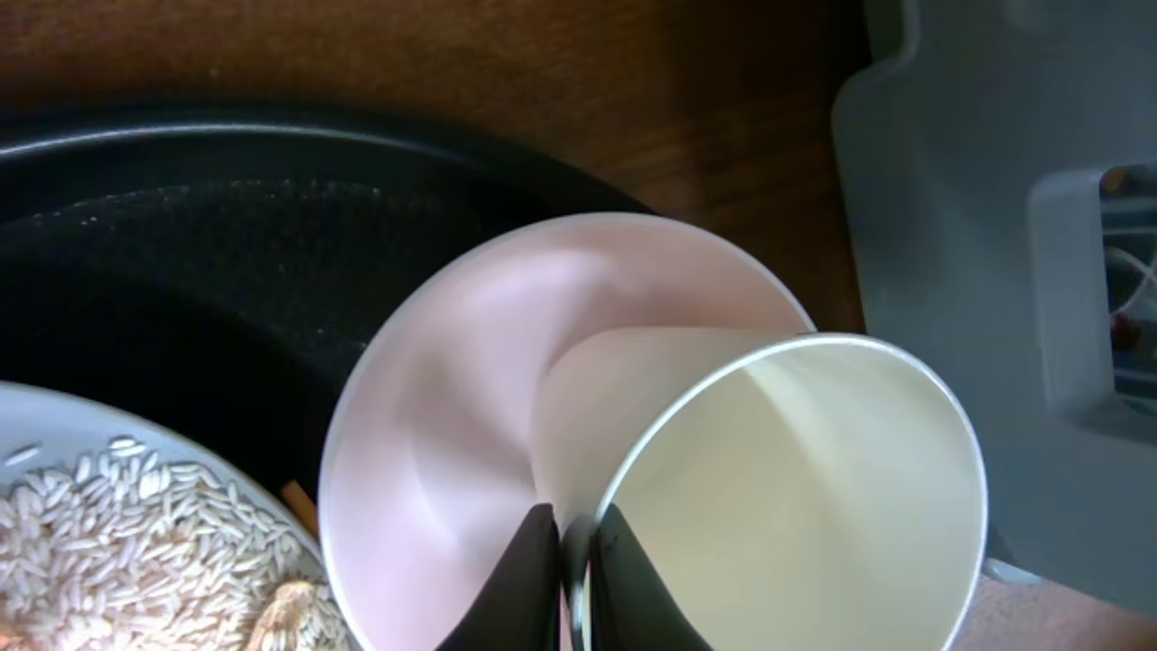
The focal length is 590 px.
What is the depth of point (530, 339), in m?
0.154
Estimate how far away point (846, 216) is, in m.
0.195
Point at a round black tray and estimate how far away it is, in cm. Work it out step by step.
Pixel: (226, 232)
Opposite edges: (307, 489), (325, 109)
Size in pixels = sqrt((325 - 307)^2 + (489 - 109)^2) = 380 px
Actual size: about 9.8 cm
Depth = focal length * actual size / size in pixels = 590 * 9.8 / 380 = 15.2 cm
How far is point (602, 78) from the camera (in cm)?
17.0
